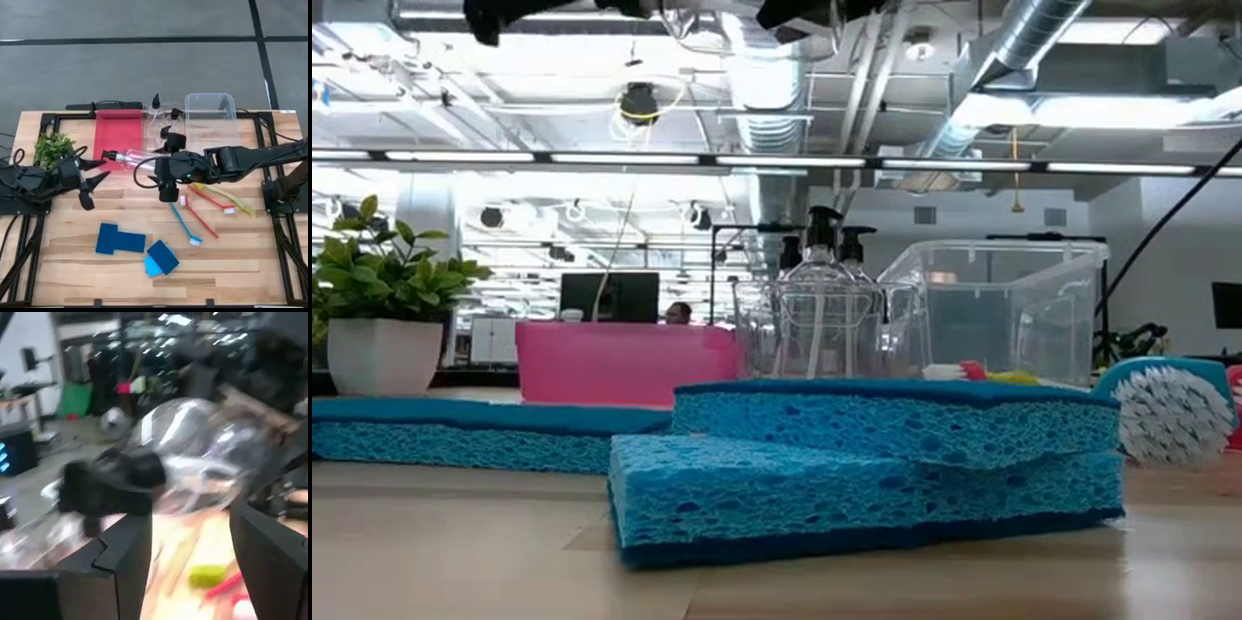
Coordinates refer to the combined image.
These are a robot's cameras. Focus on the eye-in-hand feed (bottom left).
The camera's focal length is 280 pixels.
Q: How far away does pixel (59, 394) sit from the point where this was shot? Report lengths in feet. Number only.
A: 16.8
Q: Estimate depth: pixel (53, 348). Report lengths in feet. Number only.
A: 15.9
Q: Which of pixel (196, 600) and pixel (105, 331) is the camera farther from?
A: pixel (105, 331)
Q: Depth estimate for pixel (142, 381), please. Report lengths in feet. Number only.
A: 13.3
